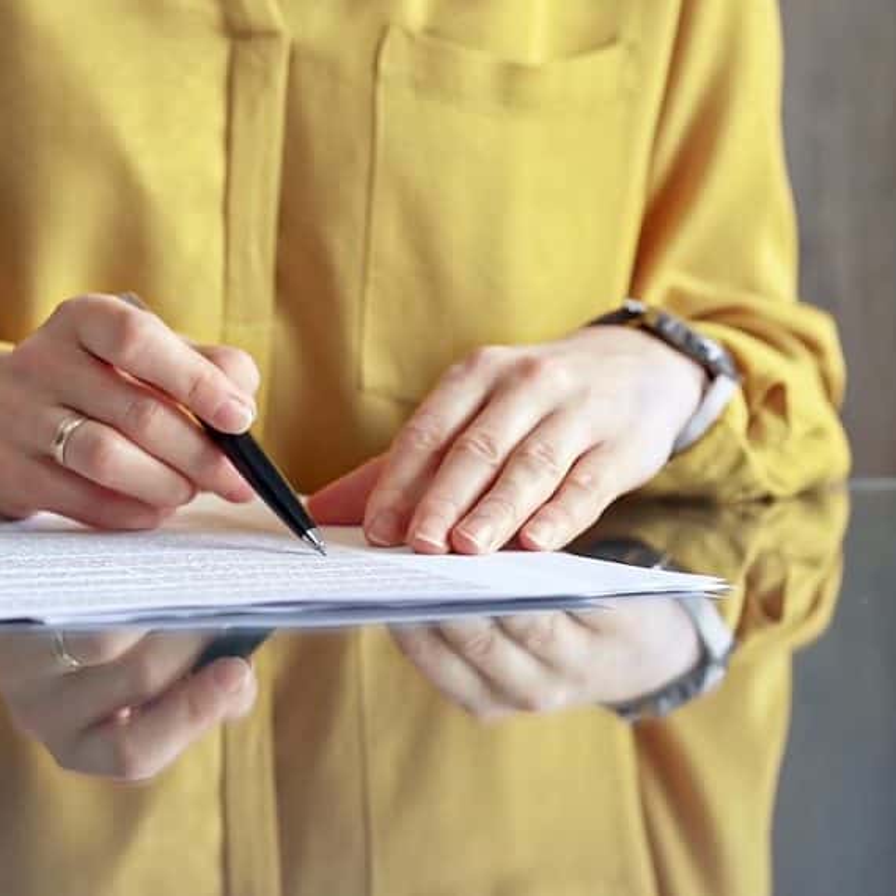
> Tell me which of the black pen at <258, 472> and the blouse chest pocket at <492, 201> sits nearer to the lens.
black pen
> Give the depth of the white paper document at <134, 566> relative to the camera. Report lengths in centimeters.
101.6
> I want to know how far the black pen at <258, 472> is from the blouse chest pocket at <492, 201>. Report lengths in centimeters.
39.0
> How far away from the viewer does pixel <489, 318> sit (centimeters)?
143.0
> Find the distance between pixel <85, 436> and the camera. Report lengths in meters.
1.115
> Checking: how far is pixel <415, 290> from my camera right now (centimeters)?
141.9
